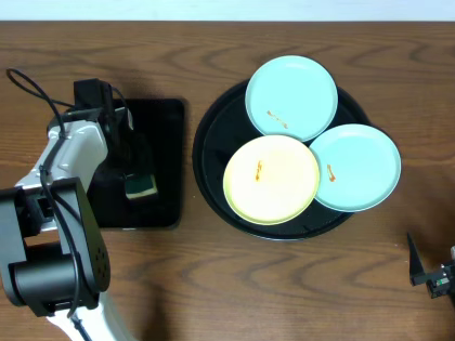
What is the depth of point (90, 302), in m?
0.52
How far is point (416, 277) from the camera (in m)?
0.70
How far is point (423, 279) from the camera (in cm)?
70.0
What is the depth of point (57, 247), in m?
0.51
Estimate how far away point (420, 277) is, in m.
0.70
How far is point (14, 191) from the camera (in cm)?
50.3
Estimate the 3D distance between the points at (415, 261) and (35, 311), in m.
0.50
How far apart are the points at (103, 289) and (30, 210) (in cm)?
11.3
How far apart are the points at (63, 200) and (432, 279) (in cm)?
49.2
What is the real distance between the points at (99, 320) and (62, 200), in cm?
15.4
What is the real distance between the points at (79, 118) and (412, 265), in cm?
51.0
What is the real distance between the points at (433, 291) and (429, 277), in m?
0.02
